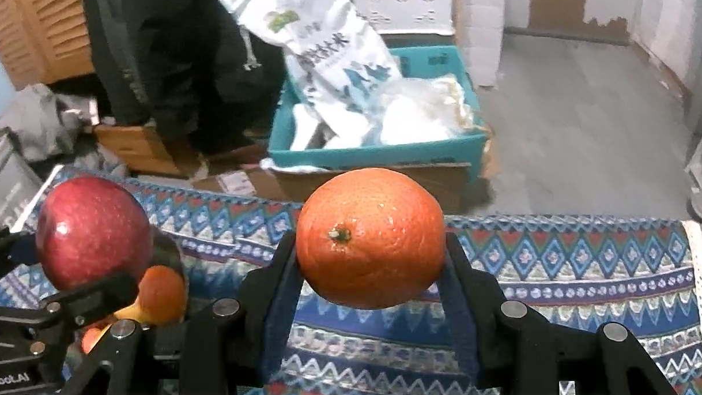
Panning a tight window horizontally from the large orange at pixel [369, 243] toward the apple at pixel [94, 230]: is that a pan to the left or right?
left

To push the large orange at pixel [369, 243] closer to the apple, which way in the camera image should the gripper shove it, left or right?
left

